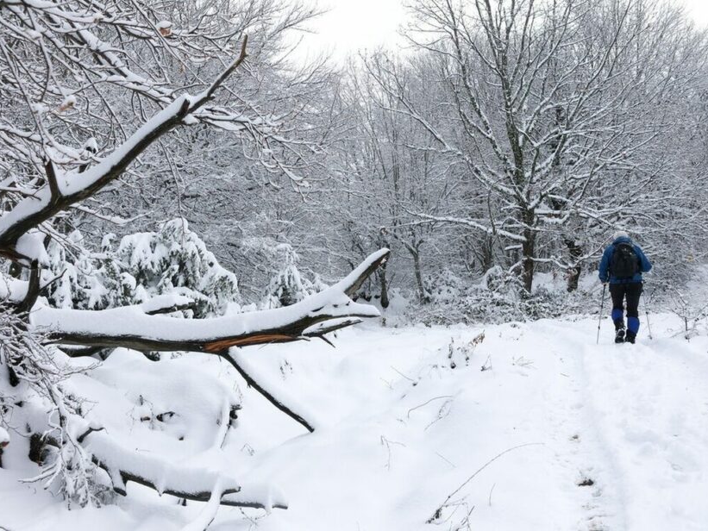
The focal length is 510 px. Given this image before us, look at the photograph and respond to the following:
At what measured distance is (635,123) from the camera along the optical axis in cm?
1571

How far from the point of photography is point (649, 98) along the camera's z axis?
53.4 feet

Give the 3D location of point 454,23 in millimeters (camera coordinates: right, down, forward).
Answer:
(2967, -7154, 15400)

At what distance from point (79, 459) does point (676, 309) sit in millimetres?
10478

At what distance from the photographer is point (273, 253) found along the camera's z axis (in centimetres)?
1268

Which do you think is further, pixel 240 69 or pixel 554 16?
pixel 554 16

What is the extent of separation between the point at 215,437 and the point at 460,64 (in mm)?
13816

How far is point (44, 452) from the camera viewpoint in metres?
3.29

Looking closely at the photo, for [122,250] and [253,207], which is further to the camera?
[253,207]

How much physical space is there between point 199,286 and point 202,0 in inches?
260

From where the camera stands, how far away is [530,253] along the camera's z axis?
16.1m

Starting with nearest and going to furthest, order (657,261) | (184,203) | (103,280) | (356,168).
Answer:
1. (103,280)
2. (184,203)
3. (657,261)
4. (356,168)

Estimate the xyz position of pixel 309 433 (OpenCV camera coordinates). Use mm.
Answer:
(-426, 1579, 4828)

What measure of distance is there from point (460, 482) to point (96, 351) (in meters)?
3.20

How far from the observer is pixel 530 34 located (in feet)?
49.3

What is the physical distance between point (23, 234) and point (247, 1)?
10.6 meters

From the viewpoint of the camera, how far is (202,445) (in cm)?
428

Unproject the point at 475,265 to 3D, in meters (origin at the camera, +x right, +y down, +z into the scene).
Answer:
(6.39, 0.02, 27.55)

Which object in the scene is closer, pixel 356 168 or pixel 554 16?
pixel 554 16

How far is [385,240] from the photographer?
23.4m

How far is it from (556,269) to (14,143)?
2026 cm

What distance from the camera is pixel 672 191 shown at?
1700 cm

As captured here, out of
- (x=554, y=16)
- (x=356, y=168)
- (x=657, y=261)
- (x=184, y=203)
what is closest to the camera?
(x=184, y=203)
